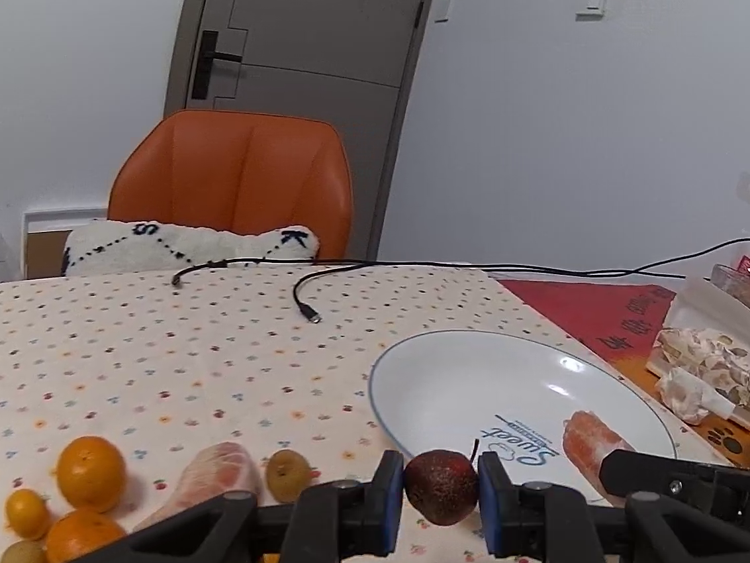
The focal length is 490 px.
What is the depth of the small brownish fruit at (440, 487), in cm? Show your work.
Actual size ≈ 2.3 cm
Endpoints: (440, 450), (440, 525)
Apparent size = 525 − 450 = 75 px
Depth = focal length × actual size ÷ apparent size = 490 × 2.3 ÷ 75 = 15.0 cm
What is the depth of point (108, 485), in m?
0.188
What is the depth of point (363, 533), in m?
0.098
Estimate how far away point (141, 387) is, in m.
0.289
